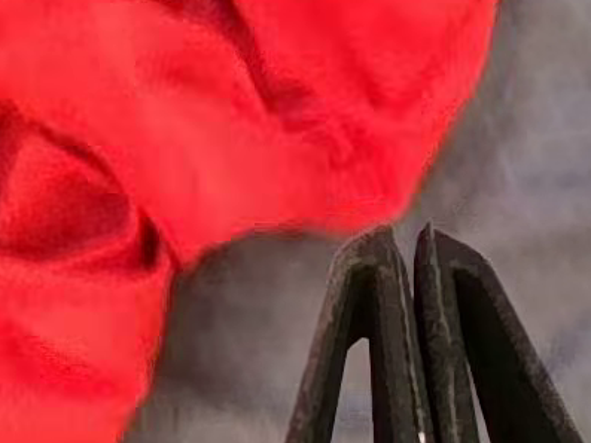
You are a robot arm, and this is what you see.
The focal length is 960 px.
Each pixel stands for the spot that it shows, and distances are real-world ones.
Q: Measure how far point (x=67, y=46) and point (x=2, y=333) are from each other.
A: about 6.5cm
Q: Could you tell me how far apart point (x=265, y=278) and point (x=466, y=396) really are?
A: about 13.4cm
Q: Does the camera see point (x=545, y=51) at a greater distance than point (x=466, y=396)?
A: yep
Q: Is it more than 30cm from the camera to point (x=148, y=247)?
A: nope
Q: How far from the camera would you say point (x=67, y=46) is?
A: about 20.7cm
